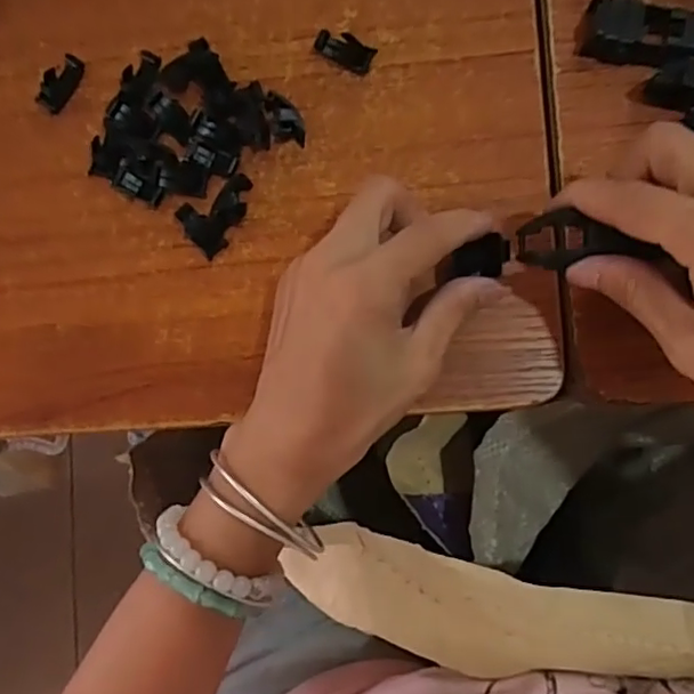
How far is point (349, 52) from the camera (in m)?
0.297
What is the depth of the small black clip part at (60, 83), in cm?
31.0
